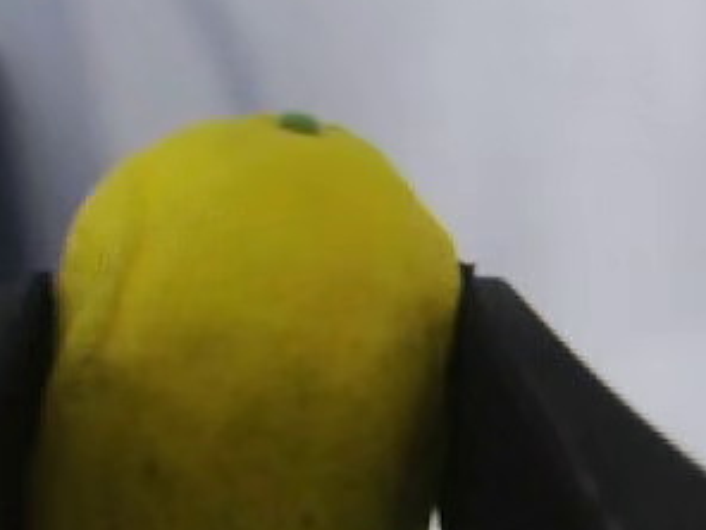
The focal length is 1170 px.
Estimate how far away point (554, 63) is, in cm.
29.2
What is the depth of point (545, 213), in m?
0.288
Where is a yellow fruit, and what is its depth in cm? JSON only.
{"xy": [261, 282], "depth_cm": 10.1}
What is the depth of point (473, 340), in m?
0.104
